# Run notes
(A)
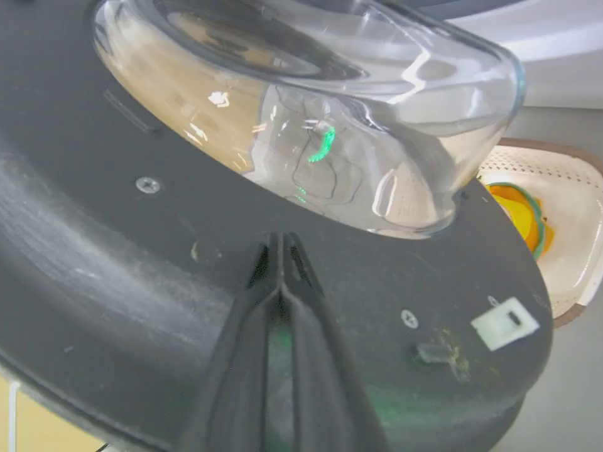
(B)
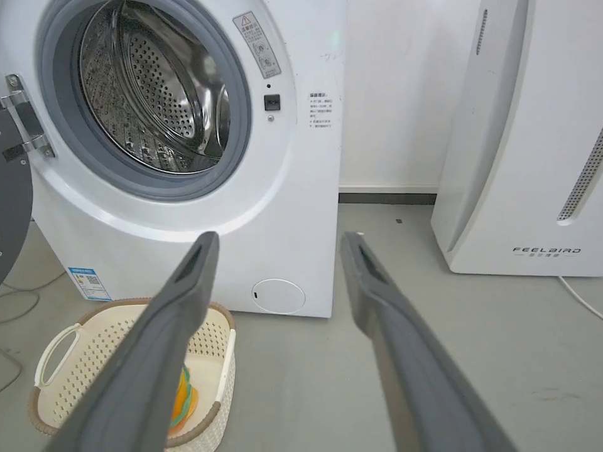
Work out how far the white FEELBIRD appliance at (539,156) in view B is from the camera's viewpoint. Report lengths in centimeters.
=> 59.0 cm
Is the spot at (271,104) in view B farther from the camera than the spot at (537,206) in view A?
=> nope
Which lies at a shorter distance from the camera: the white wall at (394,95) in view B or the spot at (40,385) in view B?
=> the spot at (40,385) in view B
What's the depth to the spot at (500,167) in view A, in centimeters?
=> 53.0 cm
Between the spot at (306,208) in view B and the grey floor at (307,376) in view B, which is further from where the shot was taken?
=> the grey floor at (307,376) in view B
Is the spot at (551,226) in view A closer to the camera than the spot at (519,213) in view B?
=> yep
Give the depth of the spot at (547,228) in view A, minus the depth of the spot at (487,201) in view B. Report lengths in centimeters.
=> -16.6 cm
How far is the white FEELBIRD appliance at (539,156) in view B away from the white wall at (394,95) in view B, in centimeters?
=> 42.3 cm
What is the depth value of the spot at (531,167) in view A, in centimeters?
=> 48.9 cm
